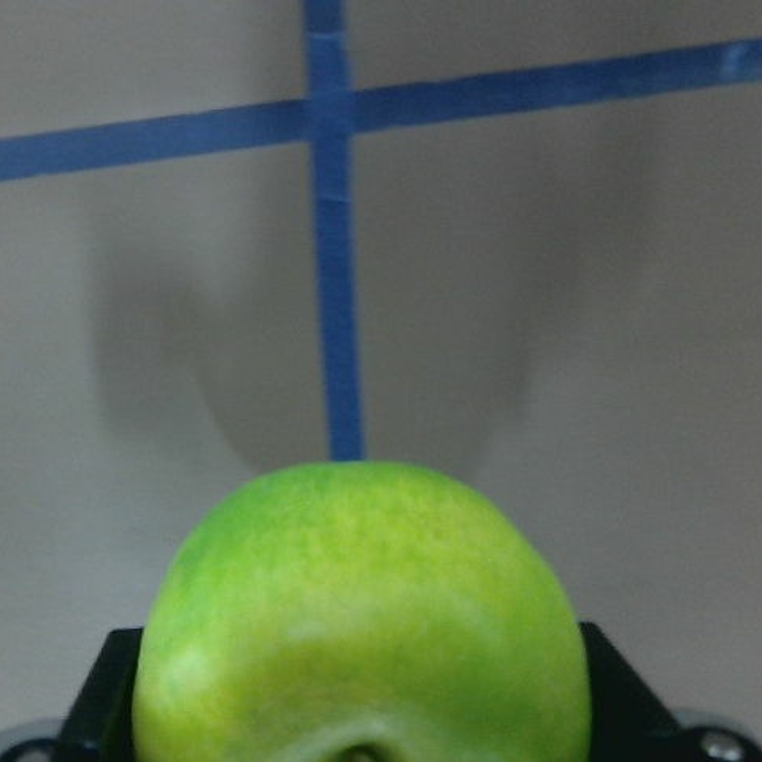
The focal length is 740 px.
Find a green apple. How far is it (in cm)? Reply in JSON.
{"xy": [353, 611], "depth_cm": 12.1}
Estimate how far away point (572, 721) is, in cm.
12.5
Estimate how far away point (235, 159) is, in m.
0.19
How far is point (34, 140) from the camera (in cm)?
18.5
